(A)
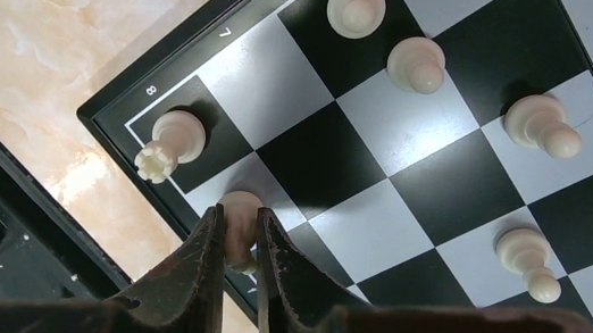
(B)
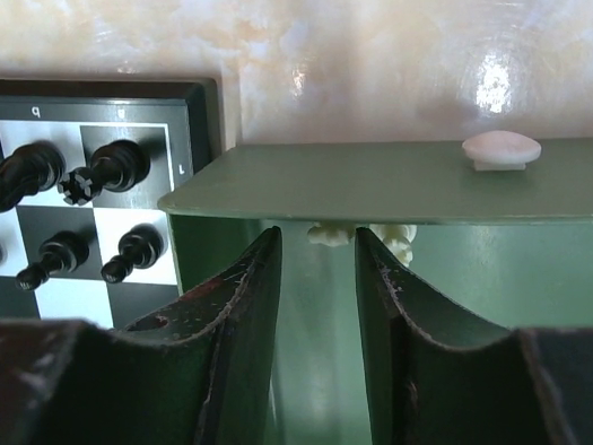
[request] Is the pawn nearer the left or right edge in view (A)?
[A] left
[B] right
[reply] B
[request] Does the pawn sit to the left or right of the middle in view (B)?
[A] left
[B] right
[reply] A
